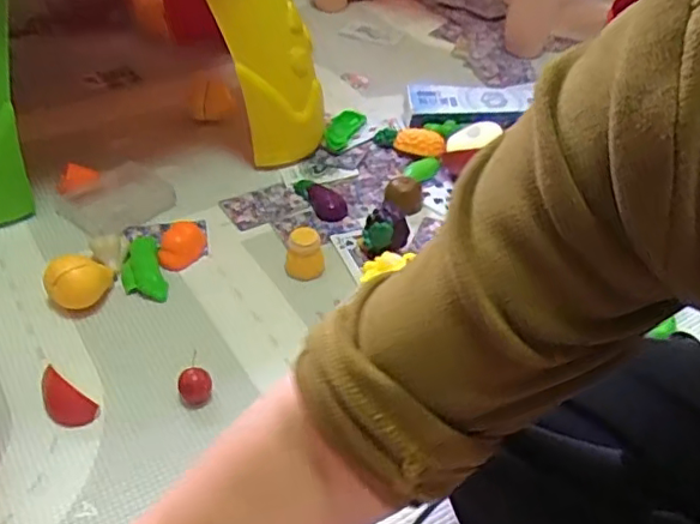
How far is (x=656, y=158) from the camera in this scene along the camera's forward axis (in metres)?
0.19

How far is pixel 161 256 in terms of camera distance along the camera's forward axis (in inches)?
25.66

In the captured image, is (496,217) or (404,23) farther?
(404,23)

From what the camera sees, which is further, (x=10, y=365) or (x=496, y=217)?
(x=10, y=365)

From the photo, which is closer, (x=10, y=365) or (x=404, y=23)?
(x=10, y=365)

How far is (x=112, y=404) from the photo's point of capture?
0.53m

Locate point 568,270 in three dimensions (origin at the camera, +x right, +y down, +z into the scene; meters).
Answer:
(0.073, 0.003, 0.227)

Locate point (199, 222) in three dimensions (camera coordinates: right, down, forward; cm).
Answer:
(-15.7, -3.9, 69.8)

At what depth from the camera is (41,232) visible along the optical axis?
2.278 feet

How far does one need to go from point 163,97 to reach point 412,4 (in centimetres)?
47.1

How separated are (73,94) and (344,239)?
1.482 feet

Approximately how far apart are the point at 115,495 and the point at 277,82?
448mm

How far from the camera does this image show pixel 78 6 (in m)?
0.98

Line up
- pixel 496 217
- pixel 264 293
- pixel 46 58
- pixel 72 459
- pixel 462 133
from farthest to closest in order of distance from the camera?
1. pixel 46 58
2. pixel 462 133
3. pixel 264 293
4. pixel 72 459
5. pixel 496 217

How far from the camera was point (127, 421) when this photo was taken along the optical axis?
1.709ft

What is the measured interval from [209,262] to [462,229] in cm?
45.0

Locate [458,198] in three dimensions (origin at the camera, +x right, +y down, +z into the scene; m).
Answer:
(0.040, -0.023, 0.253)

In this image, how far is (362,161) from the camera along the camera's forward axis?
0.80 m

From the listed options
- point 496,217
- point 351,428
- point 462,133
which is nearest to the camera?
point 496,217

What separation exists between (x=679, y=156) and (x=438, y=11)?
102.3 centimetres

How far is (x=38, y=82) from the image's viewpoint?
883 mm

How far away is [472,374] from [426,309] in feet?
0.10

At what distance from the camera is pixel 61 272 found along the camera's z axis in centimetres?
58.7
